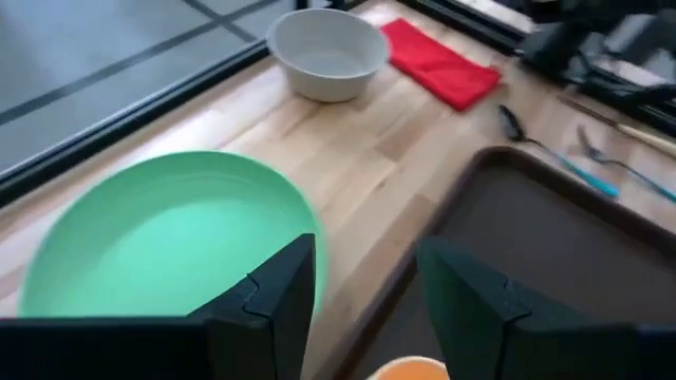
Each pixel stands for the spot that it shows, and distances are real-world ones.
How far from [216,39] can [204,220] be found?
2050mm

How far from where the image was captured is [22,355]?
3.5cm

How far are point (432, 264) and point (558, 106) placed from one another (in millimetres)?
632

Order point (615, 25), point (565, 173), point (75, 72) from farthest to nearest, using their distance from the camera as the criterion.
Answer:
1. point (75, 72)
2. point (615, 25)
3. point (565, 173)

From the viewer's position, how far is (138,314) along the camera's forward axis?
300mm

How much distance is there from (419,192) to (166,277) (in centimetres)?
30.1

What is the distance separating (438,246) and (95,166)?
0.43 m

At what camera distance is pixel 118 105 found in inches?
65.00

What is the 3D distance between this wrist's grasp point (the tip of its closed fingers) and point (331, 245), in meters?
0.27

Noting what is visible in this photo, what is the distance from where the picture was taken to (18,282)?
1.010 ft

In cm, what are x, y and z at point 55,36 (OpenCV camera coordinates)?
(-158.2, -87.1, 187.8)

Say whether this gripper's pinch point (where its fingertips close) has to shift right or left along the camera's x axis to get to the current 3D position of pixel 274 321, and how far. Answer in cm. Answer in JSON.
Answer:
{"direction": "left", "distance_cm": 2.2}

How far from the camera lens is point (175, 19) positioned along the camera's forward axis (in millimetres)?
2120

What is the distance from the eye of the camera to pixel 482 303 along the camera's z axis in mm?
70

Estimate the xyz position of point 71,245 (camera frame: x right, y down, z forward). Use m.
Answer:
(-0.239, 0.046, 0.300)

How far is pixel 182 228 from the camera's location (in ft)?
1.17

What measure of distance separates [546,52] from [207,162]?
60.2cm

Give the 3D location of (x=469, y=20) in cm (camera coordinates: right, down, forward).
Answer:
(26.1, -34.9, 68.7)

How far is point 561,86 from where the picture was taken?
2.049ft

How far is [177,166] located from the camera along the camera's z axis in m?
0.37

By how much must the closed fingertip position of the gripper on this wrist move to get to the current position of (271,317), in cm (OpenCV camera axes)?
(-2.3, 0.4, -4.7)

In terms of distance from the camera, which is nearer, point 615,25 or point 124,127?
point 124,127

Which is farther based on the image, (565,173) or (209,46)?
(209,46)

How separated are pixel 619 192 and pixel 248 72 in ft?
1.88

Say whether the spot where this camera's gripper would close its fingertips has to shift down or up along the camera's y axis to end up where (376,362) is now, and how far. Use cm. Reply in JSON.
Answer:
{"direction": "down", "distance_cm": 13.6}

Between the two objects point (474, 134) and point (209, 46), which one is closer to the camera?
point (474, 134)

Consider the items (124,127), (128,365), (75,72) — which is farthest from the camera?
(75,72)
